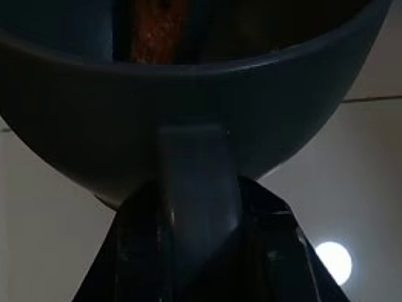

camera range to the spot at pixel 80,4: 18.6 centimeters.
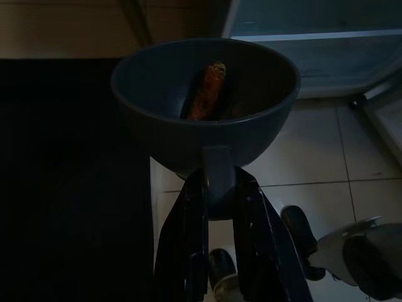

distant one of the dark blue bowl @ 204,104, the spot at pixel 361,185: The spot at pixel 361,185.
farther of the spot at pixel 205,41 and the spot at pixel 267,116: The spot at pixel 205,41.
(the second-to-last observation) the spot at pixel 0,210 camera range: 66.6 centimeters.
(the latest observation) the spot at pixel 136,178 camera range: 66.8 centimeters.
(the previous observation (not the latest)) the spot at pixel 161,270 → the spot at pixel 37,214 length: 62.2 centimeters.
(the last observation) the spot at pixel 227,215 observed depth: 9.3 centimeters.
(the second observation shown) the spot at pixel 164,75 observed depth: 19.1 centimeters.
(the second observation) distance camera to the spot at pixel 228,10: 38.4 centimeters.
